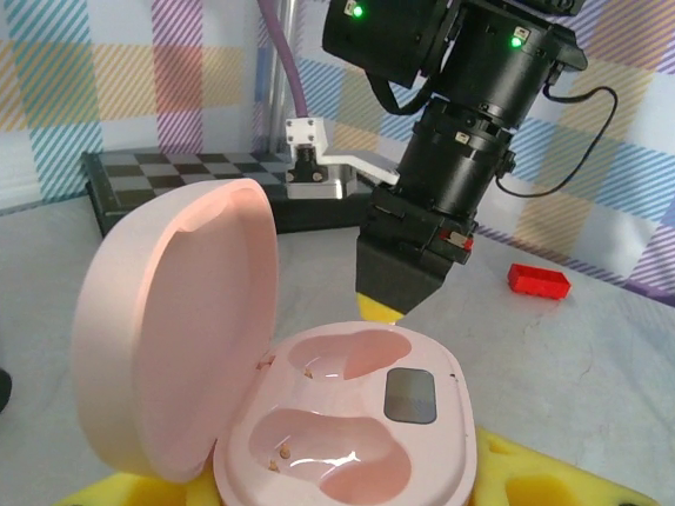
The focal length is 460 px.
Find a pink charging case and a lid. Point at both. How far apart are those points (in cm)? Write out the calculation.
Pink charging case: pixel (334, 432), depth ≈ 7.3 cm
Lid: pixel (175, 317), depth ≈ 7.4 cm
Gap across the image ≈ 3.1 cm
Depth gap = 7.4 - 7.3 = 0.1 cm
Distance = sqrt(gap across the image^2 + depth gap^2) = sqrt(3.1^2 + 0.1^2) = 3.1 cm
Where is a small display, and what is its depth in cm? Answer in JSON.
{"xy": [410, 387], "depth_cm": 8.0}
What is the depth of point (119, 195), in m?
0.486
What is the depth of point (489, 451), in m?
0.074
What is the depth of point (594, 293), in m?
0.577
